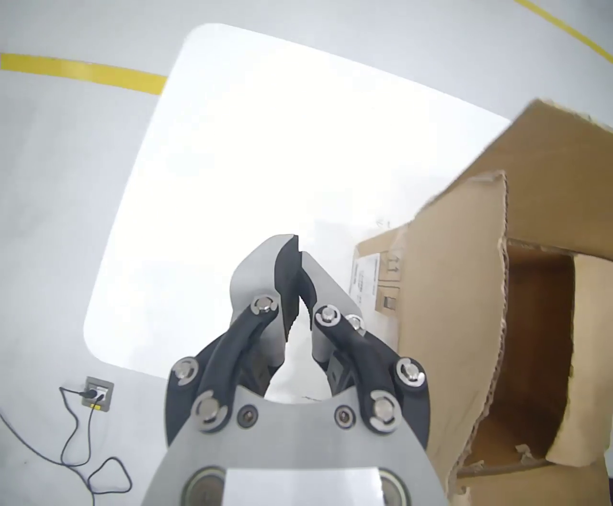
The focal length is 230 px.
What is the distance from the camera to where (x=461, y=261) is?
134 mm

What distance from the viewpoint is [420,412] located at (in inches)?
2.49

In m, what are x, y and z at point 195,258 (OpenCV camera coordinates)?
(-0.156, 0.005, 0.345)

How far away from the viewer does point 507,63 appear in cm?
120.6

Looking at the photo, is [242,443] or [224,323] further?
[224,323]

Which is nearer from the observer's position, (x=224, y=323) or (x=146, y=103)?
(x=224, y=323)

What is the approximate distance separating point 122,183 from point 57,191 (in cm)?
28.1

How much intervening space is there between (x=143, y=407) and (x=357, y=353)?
3.793 ft

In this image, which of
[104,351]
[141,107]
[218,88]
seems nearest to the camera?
[104,351]

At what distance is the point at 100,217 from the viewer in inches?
35.99

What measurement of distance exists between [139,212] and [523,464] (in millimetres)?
568

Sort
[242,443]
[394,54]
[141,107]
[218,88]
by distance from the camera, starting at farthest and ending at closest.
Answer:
1. [394,54]
2. [141,107]
3. [218,88]
4. [242,443]

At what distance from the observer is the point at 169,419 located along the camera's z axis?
0.204 ft

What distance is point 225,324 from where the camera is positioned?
0.343m

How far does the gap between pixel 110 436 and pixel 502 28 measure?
299.6 centimetres

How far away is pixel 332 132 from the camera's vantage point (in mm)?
381

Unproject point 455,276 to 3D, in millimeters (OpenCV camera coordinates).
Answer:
(96, 13, 137)

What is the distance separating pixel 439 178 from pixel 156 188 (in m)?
0.470

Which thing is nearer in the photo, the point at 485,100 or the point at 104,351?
the point at 104,351

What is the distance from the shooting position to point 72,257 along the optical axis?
0.887 metres

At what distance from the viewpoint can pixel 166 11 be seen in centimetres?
101.5

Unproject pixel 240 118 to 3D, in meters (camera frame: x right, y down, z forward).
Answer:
(-0.094, -0.223, 0.367)

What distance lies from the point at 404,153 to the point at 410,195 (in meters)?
0.075
